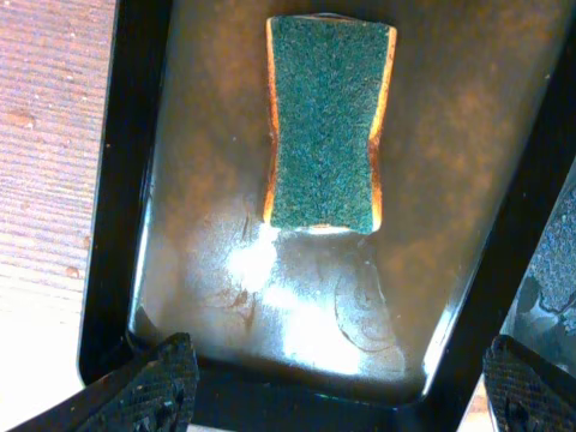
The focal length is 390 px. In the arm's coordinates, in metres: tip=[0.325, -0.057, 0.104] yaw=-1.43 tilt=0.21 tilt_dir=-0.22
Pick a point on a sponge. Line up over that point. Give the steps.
Sponge: at (329, 49)
Going straight down, the gripper lands at: (325, 227)
Error right in the picture ≈ 0.001 m
Error up in the picture ≈ 0.081 m
Picture right, in the arm's axes = (cos(yaw), sin(yaw)) = (cos(-1.43), sin(-1.43)) = (0.140, -0.990)
Picture up, in the arm's axes = (-sin(yaw), cos(yaw)) = (0.990, 0.140)
Move = error right × picture right + error up × picture up = 0.001 × (0.140, -0.990) + 0.081 × (0.990, 0.140) = (0.080, 0.010) m
New position = tip + move = (0.325, -0.057) + (0.080, 0.010) = (0.405, -0.047) m
Length of the move = √(0.080² + 0.010²) = 0.081 m
Lined up to begin with (within 0.02 m)? 0.081 ≥ 0.02, so no
